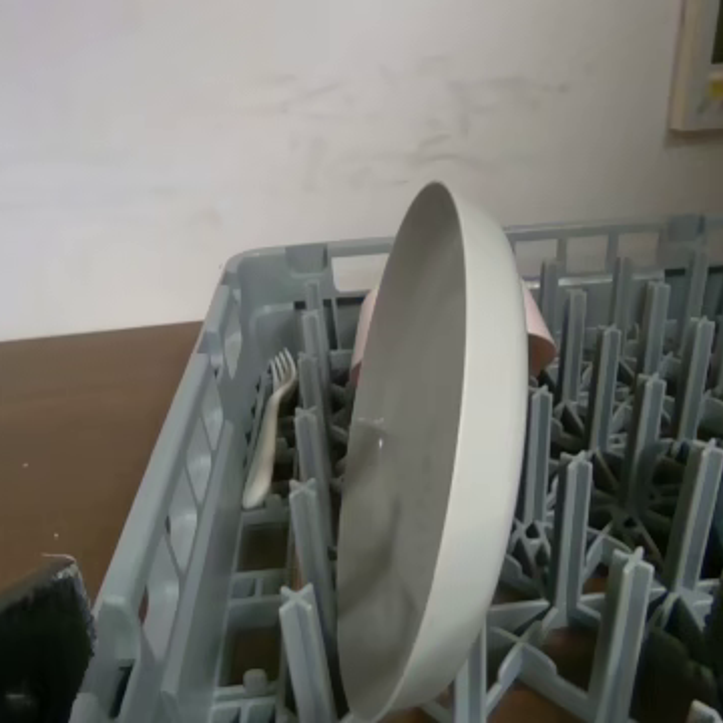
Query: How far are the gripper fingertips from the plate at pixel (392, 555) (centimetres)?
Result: 20.2 cm
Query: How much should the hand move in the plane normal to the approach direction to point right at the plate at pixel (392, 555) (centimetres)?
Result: left by 0.3 cm, then down by 12.8 cm
